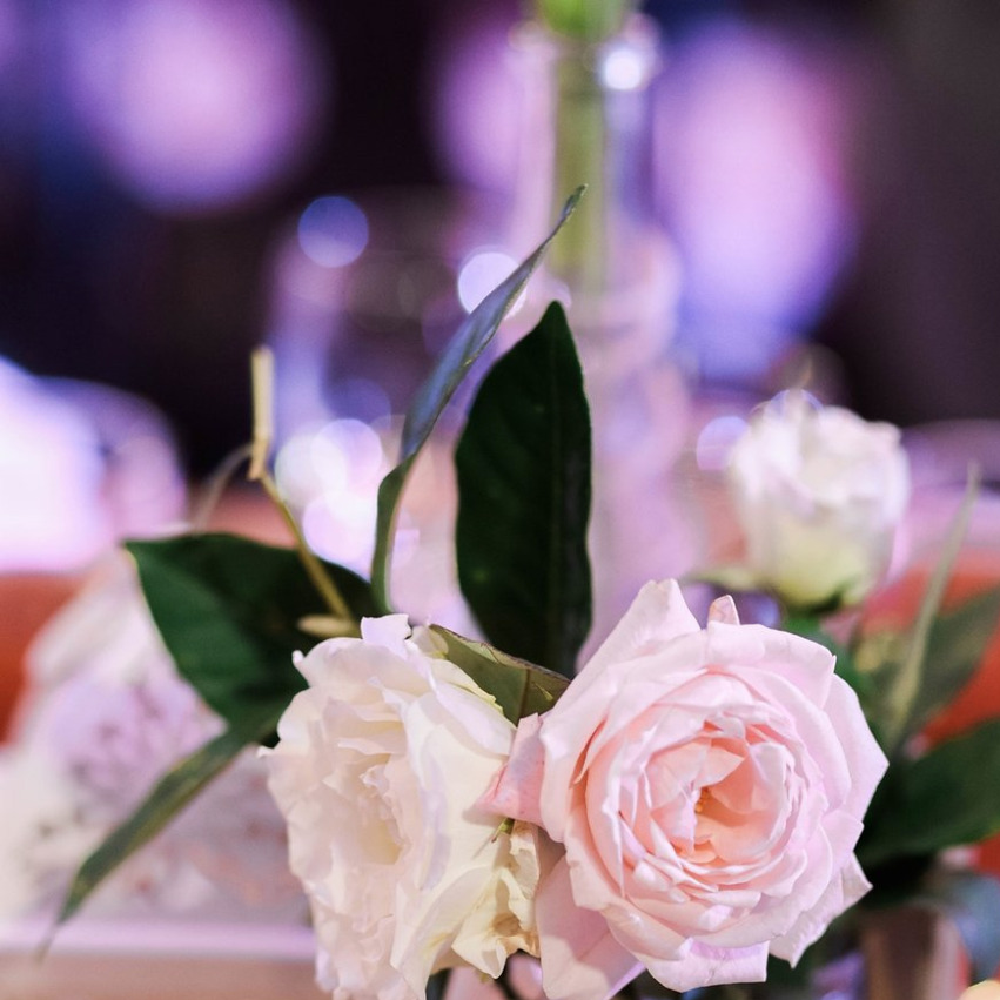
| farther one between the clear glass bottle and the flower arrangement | clear glass bottle |
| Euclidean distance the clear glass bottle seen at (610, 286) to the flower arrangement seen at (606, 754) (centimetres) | 29.0 |
